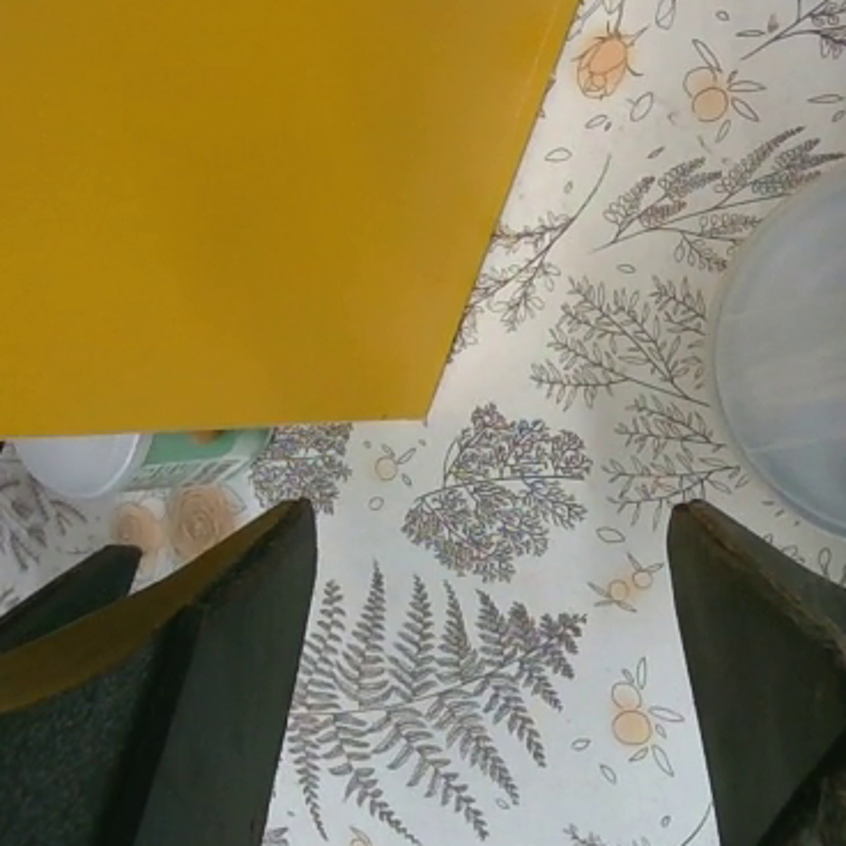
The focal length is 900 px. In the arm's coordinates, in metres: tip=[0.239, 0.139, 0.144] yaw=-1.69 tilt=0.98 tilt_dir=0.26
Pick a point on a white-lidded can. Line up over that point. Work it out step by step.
White-lidded can: pixel (83, 467)
Where the gripper would land: (722, 472)
Error right in the picture ≈ -0.195 m
Error up in the picture ≈ 0.000 m
Picture right, in the arm's axes = (cos(yaw), sin(yaw)) = (cos(-1.69), sin(-1.69)) = (-0.119, -0.993)
Picture up, in the arm's axes = (-sin(yaw), cos(yaw)) = (0.993, -0.119)
Move = error right × picture right + error up × picture up = -0.195 × (-0.119, -0.993) + 0.000 × (0.993, -0.119) = (0.023, 0.194) m
Target = tip + move = (0.239, 0.139) + (0.023, 0.194) = (0.262, 0.333) m
Length of the move = √(0.023² + 0.194²) = 0.195 m
Already lined up (within 0.02 m)? 0.195 ≥ 0.02, so no
